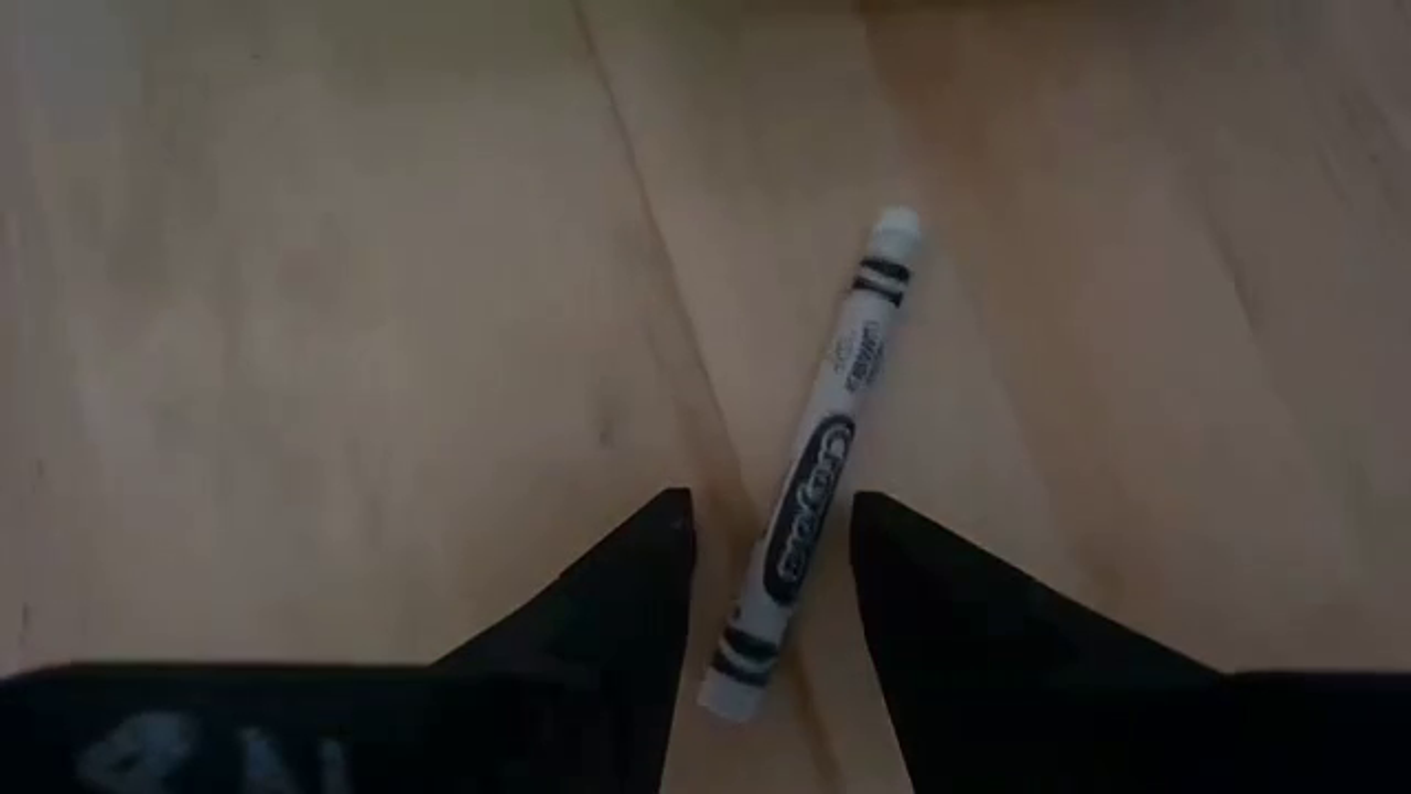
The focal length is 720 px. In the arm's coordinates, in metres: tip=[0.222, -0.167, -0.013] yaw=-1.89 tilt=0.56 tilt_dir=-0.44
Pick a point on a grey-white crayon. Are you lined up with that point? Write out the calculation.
Grey-white crayon: pixel (832, 451)
Spot straight below the gripper: (776, 528)
Gap right in the picture ≈ 0.007 m
Gap up in the picture ≈ 0.011 m
Picture right, in the arm's axes = (cos(yaw), sin(yaw)) = (cos(-1.89), sin(-1.89)) = (-0.314, -0.949)
Picture up, in the arm's axes = (-sin(yaw), cos(yaw)) = (0.949, -0.314)
Move = gap right × picture right + gap up × picture up = 0.007 × (-0.314, -0.949) + 0.011 × (0.949, -0.314) = (0.008, -0.010) m
New position = tip + move = (0.222, -0.167) + (0.008, -0.010) = (0.230, -0.177) m
Distance to move = √(0.008² + (-0.010)²) = 0.013 m
Lined up (within 0.02 m)? 0.013 < 0.02, so yes
